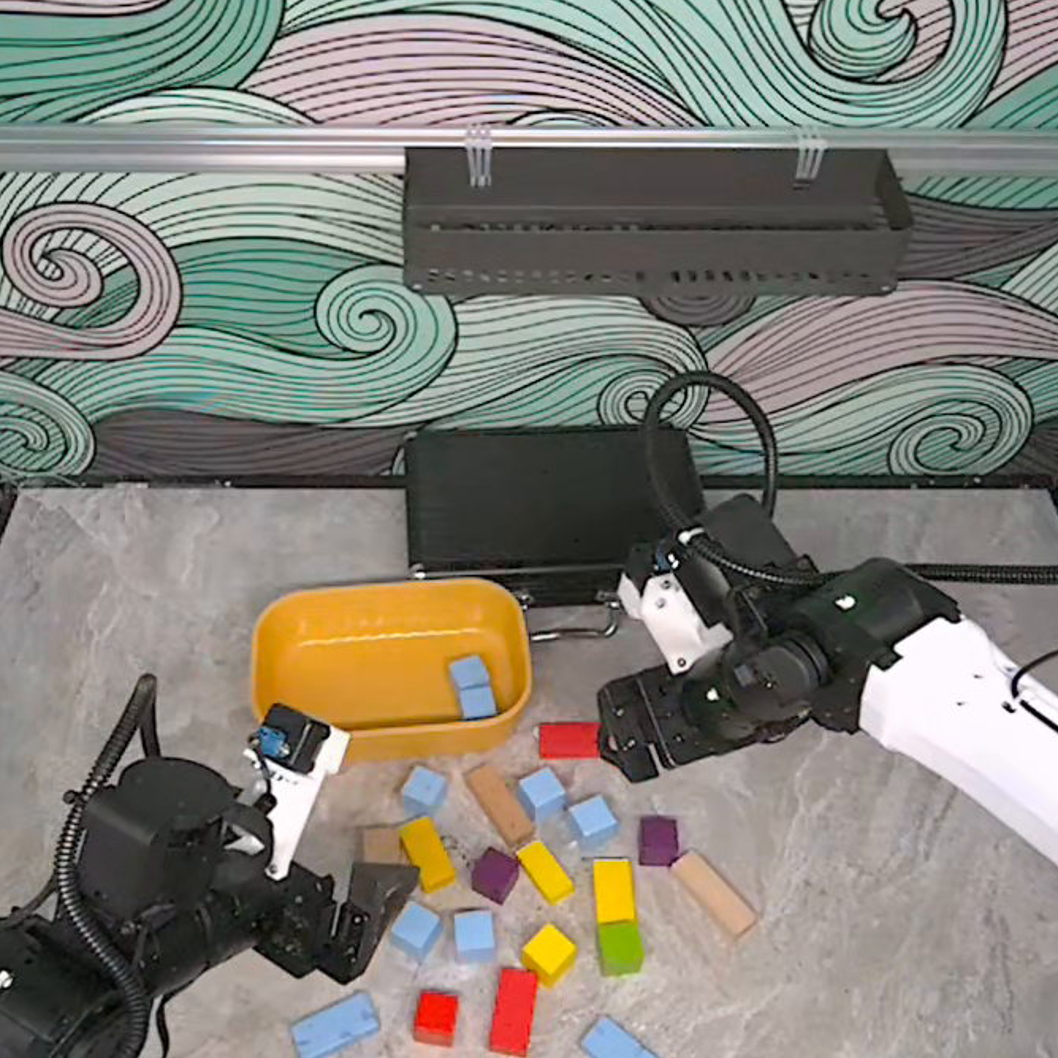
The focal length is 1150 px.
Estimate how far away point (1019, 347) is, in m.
1.165
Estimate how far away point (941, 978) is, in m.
0.893
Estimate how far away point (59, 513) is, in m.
1.216
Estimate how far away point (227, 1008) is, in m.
0.879
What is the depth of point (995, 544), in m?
1.190
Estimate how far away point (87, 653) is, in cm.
109.2
